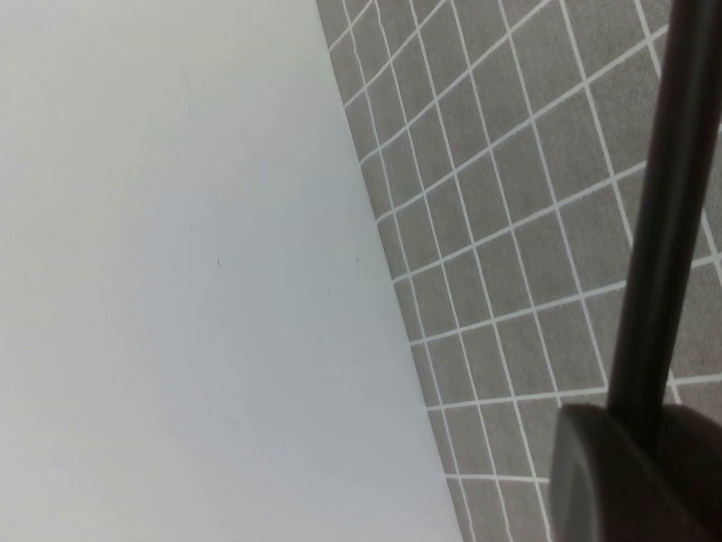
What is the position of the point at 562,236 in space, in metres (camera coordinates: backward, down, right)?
(-0.401, -0.020, 0.116)

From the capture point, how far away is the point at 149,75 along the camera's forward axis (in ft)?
1.702

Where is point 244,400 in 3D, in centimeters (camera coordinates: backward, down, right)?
(-49.1, 9.2, -8.3)

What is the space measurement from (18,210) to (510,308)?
328 mm

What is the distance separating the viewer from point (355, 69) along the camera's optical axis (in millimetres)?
596

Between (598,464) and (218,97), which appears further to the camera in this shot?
(218,97)

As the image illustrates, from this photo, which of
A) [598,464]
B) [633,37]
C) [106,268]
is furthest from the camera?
[106,268]

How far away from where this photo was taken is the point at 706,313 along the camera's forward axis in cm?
31.4

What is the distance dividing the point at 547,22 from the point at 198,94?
0.878 feet

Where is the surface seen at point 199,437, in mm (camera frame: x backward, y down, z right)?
(-469, 113, -109)

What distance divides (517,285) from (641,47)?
161 millimetres

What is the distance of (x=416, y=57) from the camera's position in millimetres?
519

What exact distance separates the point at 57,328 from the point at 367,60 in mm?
317

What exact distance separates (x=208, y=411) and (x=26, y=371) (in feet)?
0.381

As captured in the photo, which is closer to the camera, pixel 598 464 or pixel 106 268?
pixel 598 464

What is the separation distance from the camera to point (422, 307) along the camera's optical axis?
0.552 meters

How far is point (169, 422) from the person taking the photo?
46.1 centimetres

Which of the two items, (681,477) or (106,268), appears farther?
(106,268)

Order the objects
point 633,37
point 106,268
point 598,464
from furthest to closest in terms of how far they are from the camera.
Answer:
point 106,268, point 633,37, point 598,464

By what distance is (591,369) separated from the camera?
38.7 centimetres

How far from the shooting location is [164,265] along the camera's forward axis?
19.12 inches

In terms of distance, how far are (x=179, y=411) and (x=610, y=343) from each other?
0.277 meters

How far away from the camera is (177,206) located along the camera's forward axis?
0.501m
